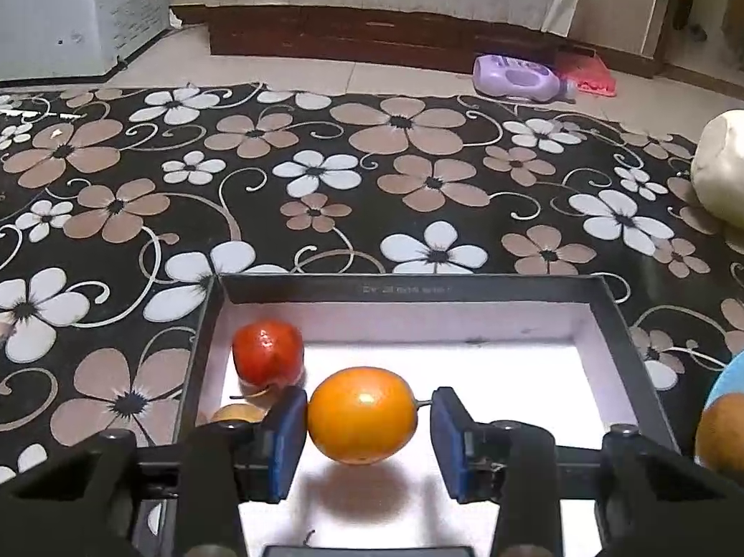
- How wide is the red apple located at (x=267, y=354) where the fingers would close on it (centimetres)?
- Around 2.9 centimetres, I'd say.
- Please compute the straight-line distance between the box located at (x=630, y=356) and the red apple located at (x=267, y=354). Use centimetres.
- Just about 14.9 centimetres.
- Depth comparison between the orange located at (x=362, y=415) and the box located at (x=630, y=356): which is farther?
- It's the box.
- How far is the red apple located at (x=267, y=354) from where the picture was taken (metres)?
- About 0.209 metres from the camera.
